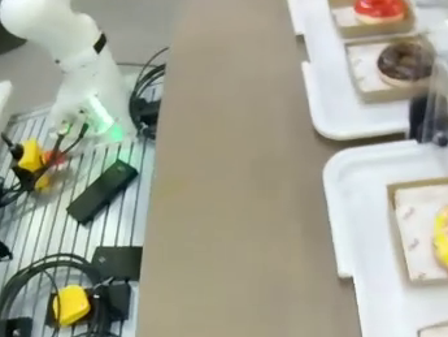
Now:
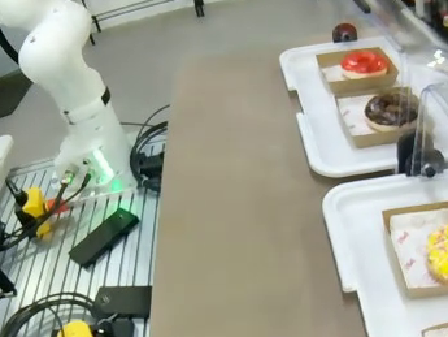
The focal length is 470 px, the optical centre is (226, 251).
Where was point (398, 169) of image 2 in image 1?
[408, 134]
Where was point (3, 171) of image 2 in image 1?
[1, 120]
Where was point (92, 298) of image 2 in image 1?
[89, 260]
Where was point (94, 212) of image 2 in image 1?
[92, 163]
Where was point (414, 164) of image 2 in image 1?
[426, 132]
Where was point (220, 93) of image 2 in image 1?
[222, 36]
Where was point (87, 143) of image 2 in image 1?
[83, 91]
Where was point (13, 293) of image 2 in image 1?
[9, 257]
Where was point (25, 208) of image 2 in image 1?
[21, 163]
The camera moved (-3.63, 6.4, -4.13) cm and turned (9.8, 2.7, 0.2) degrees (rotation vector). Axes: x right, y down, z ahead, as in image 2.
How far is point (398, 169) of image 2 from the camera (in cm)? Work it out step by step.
In image 1: (408, 134)
Lens distortion: too large to triangulate
Estimated depth ≈ 63.8 cm
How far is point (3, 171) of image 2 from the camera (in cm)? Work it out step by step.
In image 1: (1, 120)
Lens distortion: too large to triangulate
Estimated depth ≈ 112.1 cm
